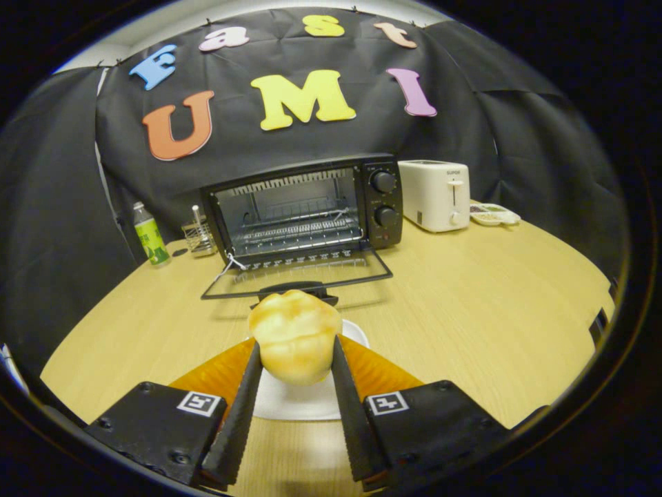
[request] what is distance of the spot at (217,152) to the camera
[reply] The camera sees the spot at (217,152) at a depth of 25in.
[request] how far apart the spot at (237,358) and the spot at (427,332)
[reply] The distance of the spot at (237,358) from the spot at (427,332) is about 7in.
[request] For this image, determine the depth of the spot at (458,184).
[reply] From the viewpoint of this photo, the spot at (458,184) is 15in away.
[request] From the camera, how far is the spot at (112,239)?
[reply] Measured from the camera, the spot at (112,239) is 23in away.
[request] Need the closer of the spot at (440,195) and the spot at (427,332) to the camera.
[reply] Of the spot at (440,195) and the spot at (427,332), the one in front from the camera's view is the spot at (427,332).
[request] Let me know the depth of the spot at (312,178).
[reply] The z-distance from the camera to the spot at (312,178) is 13in.
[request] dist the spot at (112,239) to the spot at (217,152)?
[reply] A straight line from the spot at (112,239) to the spot at (217,152) would be 23in long.
